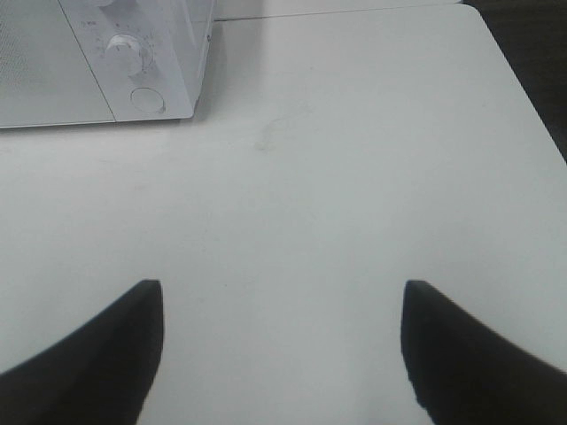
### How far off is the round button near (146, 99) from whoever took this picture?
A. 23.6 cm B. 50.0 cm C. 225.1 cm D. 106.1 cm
B

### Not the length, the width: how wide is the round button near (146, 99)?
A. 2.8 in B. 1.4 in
B

